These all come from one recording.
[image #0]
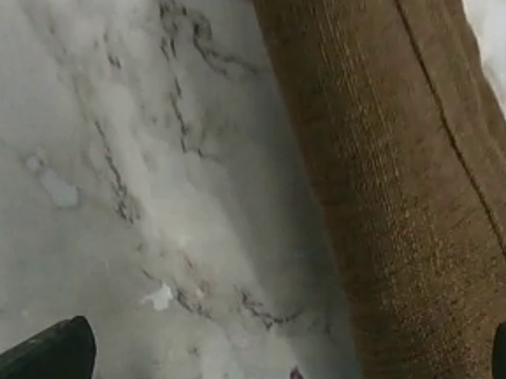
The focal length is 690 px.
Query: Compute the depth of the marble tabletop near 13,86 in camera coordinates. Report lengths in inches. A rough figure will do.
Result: 8 in
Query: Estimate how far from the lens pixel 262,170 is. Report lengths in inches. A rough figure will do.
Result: 8 in
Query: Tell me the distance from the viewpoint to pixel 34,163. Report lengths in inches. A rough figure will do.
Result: 8 in
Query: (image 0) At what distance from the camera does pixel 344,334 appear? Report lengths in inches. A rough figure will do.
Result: 8 in
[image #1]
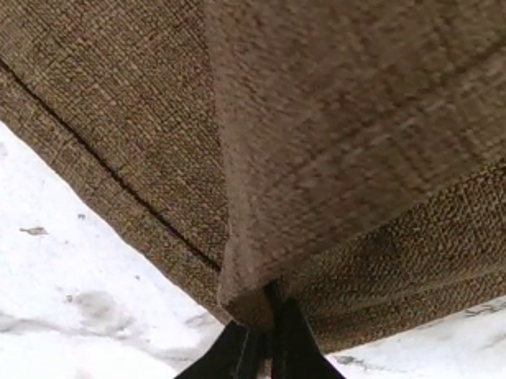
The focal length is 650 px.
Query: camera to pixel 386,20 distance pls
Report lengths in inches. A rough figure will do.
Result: 3 in
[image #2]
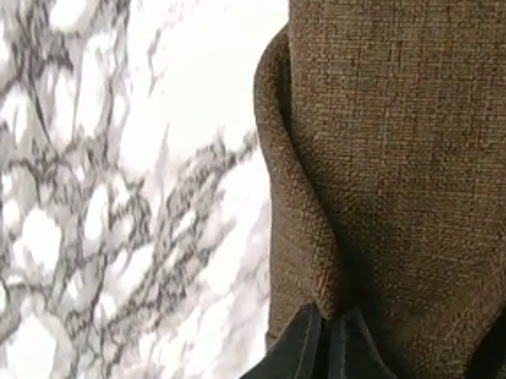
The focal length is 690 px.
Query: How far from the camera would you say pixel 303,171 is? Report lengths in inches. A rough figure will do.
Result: 6 in
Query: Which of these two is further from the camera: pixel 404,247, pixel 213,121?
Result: pixel 213,121
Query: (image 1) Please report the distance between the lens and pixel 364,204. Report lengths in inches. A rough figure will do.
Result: 4 in
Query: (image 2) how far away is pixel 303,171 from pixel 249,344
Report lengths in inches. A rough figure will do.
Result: 3 in
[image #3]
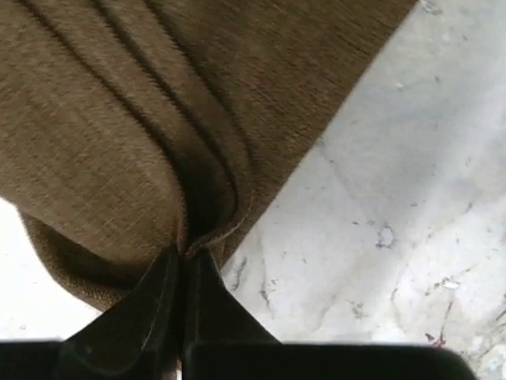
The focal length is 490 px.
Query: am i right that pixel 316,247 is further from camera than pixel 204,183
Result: yes
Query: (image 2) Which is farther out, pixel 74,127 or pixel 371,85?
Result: pixel 74,127
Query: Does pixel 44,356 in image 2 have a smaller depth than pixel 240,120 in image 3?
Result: no
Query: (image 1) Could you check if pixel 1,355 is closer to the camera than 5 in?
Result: no
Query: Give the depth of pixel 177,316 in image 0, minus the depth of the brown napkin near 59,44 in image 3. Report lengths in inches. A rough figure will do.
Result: 3 in
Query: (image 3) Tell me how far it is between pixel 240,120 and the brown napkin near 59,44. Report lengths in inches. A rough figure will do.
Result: 2 in
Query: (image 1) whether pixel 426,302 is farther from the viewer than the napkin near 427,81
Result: yes
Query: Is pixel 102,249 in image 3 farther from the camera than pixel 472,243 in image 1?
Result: yes
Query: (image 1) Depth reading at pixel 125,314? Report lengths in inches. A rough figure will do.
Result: 7 in
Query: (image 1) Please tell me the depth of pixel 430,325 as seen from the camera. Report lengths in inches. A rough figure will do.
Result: 6 in
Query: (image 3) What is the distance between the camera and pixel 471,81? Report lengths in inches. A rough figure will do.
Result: 5 in
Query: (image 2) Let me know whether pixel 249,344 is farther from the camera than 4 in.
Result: yes
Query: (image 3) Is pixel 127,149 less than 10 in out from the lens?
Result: yes
